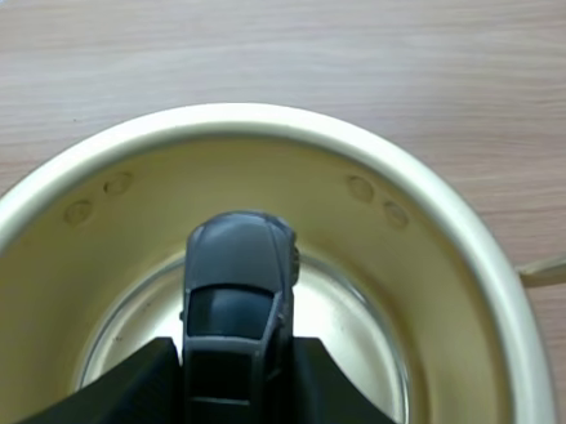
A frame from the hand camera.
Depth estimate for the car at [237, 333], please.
The car at [237, 333] sits about 0.10 meters away.
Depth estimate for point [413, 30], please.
Point [413, 30] sits about 0.28 meters away.
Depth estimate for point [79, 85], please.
Point [79, 85] sits about 0.26 meters away.
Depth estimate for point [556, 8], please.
Point [556, 8] sits about 0.28 meters away.
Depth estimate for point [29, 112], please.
Point [29, 112] sits about 0.25 meters away.
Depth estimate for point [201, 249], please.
Point [201, 249] sits about 0.11 meters away.
